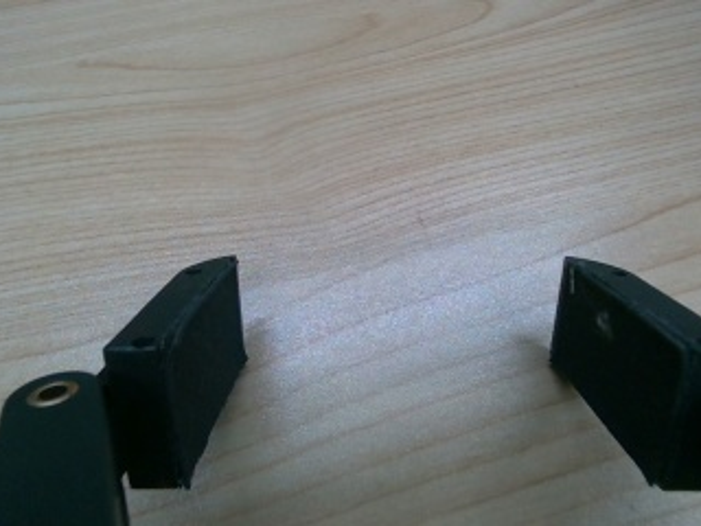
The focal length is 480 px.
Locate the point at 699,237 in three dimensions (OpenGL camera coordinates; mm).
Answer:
(90, 6, -121)

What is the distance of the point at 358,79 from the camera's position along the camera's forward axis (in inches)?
5.88

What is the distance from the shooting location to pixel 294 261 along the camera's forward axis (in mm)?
118

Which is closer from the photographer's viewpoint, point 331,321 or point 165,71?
point 331,321

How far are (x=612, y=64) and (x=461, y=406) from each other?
0.124m

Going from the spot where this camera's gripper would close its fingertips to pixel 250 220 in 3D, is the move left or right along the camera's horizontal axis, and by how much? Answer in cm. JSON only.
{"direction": "left", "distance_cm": 3.6}

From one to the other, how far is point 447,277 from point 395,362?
0.083 ft

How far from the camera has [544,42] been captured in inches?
6.23

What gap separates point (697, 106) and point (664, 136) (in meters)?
0.019

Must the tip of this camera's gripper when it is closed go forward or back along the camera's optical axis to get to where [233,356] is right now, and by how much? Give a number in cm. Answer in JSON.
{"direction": "back", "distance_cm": 2.2}

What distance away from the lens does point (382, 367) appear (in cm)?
10.5

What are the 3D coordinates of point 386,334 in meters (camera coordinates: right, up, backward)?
(0.008, -0.016, -0.108)

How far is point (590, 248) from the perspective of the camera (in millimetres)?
119

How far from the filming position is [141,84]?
0.488ft

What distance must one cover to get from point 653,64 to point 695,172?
0.045 m

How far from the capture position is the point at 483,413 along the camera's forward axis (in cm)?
10.0

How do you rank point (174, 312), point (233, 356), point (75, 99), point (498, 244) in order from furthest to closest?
1. point (75, 99)
2. point (498, 244)
3. point (233, 356)
4. point (174, 312)

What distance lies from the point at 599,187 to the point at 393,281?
2.52 inches

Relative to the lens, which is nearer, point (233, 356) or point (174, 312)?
point (174, 312)

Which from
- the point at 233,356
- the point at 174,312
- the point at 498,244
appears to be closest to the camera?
the point at 174,312

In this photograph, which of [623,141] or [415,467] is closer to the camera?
[415,467]

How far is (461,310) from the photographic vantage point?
111 millimetres

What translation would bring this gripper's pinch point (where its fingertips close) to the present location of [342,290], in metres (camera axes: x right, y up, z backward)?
(-0.012, 0.001, 0.000)

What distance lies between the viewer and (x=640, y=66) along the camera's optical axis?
0.153m

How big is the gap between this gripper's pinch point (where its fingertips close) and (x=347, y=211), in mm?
26

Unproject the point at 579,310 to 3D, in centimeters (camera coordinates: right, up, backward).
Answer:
(4.0, -0.8, -8.4)

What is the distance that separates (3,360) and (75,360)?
1.6 centimetres
